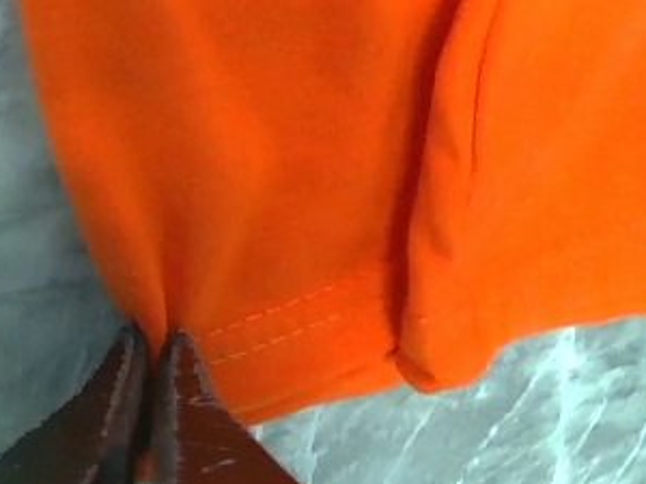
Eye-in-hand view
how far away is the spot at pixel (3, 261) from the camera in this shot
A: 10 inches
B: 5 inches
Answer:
B
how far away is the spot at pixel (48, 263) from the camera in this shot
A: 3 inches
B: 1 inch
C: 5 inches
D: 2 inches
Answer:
C
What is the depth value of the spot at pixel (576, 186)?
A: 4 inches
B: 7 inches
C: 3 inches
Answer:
B
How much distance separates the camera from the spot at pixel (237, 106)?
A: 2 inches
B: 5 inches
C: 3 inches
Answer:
B
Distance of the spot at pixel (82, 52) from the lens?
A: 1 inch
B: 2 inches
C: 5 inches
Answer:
C
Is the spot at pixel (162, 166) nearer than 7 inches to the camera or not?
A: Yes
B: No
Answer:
A
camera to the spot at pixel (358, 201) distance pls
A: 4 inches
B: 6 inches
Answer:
B
